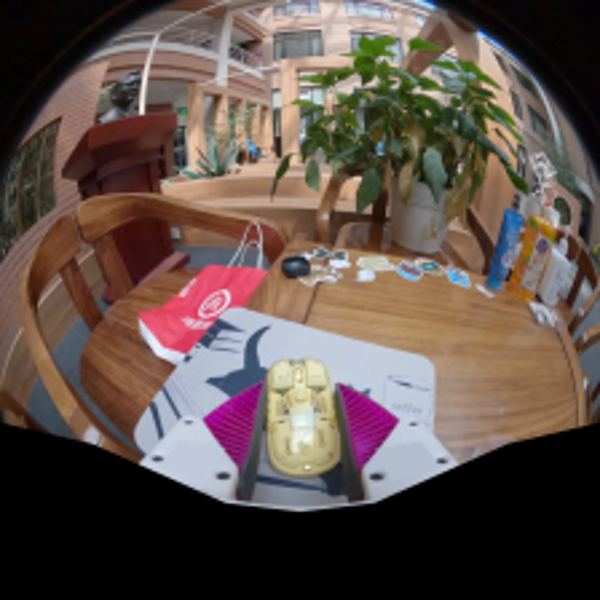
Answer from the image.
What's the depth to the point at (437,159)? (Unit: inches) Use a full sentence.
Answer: Looking through the camera, the point at (437,159) is about 18.1 inches away.
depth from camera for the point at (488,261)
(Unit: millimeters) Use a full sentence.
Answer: Measured from the camera, the point at (488,261) is 576 millimeters away.
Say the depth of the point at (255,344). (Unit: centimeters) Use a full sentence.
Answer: Seen from the camera, the point at (255,344) lies at a depth of 24.7 centimeters.
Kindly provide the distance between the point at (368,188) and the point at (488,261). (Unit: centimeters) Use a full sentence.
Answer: The Euclidean distance from the point at (368,188) to the point at (488,261) measures 47.0 centimeters.
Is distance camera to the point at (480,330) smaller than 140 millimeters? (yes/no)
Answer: No
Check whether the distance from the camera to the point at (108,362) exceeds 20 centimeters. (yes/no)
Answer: Yes
